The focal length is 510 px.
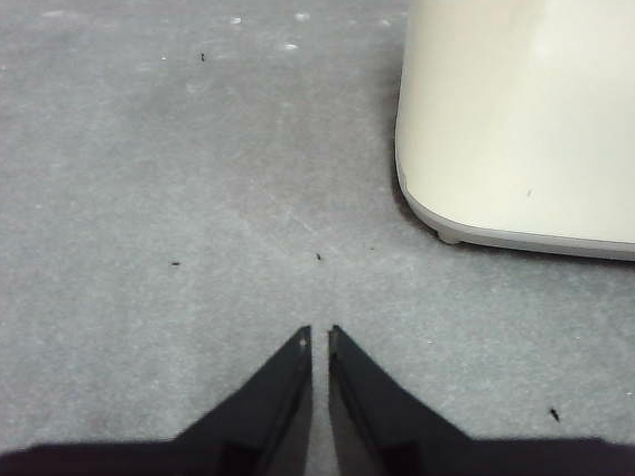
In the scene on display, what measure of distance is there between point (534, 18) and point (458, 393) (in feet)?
0.454

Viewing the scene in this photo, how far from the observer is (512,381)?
20.3 centimetres

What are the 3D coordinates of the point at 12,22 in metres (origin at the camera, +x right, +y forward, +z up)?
(-0.295, 0.496, 0.209)

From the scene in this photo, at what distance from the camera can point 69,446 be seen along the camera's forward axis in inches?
2.25

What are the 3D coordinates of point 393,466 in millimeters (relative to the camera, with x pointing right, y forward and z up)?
(10, 64, -29)

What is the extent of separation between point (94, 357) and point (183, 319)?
3.9cm

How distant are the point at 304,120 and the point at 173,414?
222 millimetres

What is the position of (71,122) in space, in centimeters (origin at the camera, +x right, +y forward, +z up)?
(-17.3, 36.0, 8.1)

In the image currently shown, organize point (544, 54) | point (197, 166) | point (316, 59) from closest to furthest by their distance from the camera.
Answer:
point (544, 54)
point (197, 166)
point (316, 59)

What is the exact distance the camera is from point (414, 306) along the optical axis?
0.763 feet

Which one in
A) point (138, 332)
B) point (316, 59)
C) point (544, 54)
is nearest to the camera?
point (544, 54)

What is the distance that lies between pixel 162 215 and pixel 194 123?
9.6 centimetres

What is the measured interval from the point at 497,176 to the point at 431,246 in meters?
0.059

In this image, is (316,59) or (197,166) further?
(316,59)

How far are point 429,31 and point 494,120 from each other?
0.147ft

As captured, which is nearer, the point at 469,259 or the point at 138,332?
the point at 138,332

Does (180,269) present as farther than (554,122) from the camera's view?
Yes

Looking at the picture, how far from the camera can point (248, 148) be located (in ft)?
1.086

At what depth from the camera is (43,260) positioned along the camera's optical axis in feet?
0.860

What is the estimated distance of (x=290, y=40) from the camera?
44.7 centimetres

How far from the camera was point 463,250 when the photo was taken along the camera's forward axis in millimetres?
257

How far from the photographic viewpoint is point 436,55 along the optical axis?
20.4 centimetres

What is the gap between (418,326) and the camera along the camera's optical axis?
0.737 ft
